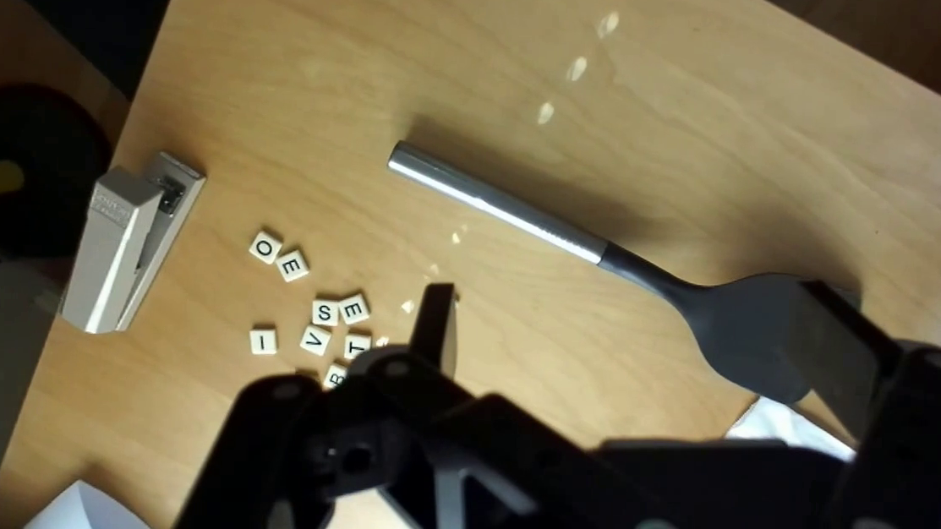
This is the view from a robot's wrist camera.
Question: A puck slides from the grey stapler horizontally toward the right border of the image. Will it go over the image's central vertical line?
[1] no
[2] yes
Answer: [2]

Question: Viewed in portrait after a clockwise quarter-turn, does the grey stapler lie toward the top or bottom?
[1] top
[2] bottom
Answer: [1]

